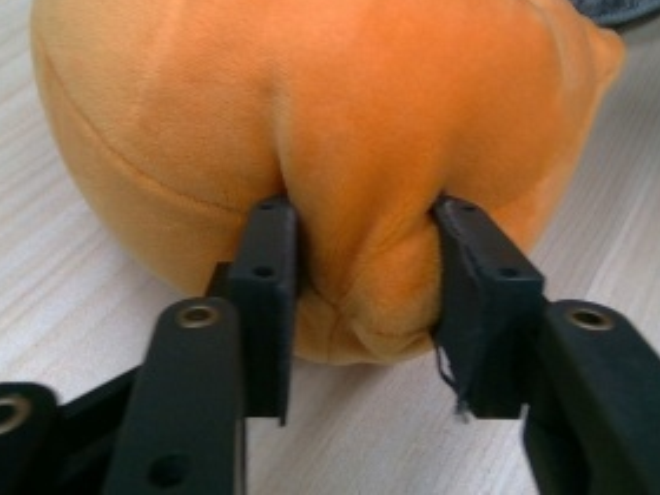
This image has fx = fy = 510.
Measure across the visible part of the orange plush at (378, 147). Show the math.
Physical span: about 11.5 cm
Opposite edges: (60, 147), (581, 147)
Span in pixels = 581 - 60 = 521 px
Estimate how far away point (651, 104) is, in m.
0.22
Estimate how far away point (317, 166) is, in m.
0.08
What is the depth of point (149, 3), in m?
0.10
